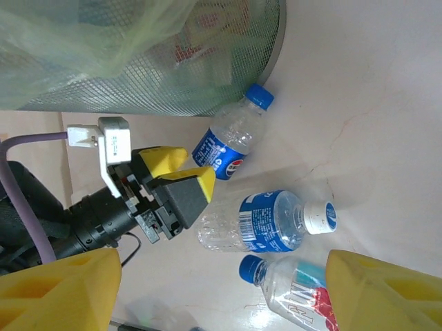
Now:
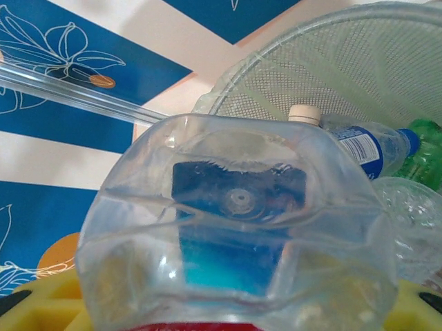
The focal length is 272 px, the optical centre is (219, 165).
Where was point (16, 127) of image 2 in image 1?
out of view
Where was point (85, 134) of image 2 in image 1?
out of view
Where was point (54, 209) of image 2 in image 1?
out of view
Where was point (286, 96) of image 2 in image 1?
out of view
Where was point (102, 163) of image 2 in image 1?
out of view
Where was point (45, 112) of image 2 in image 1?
out of view
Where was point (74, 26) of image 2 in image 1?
out of view
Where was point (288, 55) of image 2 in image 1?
out of view
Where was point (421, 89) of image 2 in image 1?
out of view
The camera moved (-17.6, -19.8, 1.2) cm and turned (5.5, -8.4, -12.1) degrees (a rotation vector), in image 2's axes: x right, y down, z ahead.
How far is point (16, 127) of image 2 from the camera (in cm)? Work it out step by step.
In image 1: out of view, so can't triangulate
Estimated depth: about 60.0 cm
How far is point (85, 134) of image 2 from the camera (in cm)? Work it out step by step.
In image 1: out of view, so can't triangulate
Estimated depth: about 69.9 cm
